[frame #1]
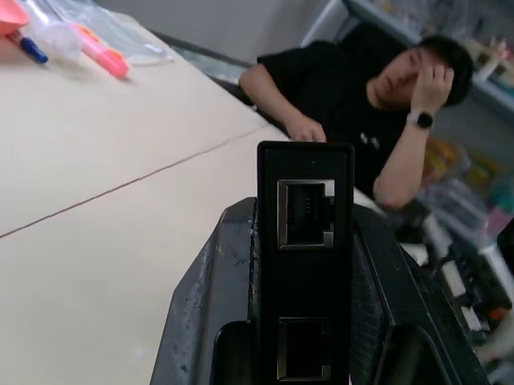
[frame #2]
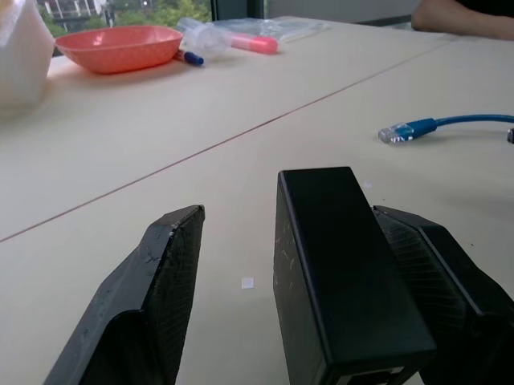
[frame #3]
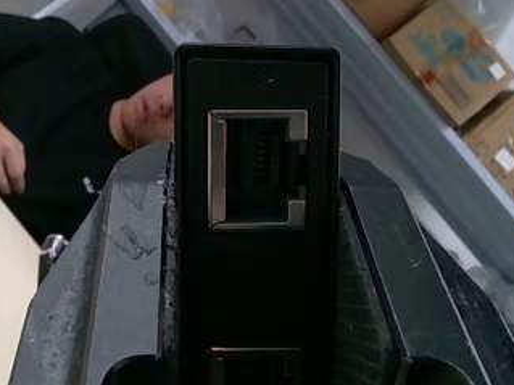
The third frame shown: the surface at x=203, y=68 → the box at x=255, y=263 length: 2.5 cm
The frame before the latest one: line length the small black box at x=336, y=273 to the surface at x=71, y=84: 41.6 cm
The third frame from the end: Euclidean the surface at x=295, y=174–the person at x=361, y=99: 104.6 cm
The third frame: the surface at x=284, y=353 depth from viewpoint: 8.0 cm
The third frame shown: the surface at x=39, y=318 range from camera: 6.3 cm
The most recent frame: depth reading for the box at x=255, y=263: 7.9 cm
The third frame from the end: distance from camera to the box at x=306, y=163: 7.8 cm
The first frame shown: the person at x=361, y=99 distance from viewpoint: 104.7 cm
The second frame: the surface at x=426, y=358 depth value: 5.8 cm
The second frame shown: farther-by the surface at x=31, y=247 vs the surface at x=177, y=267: 8.4 cm
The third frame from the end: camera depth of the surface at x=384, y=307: 6.0 cm
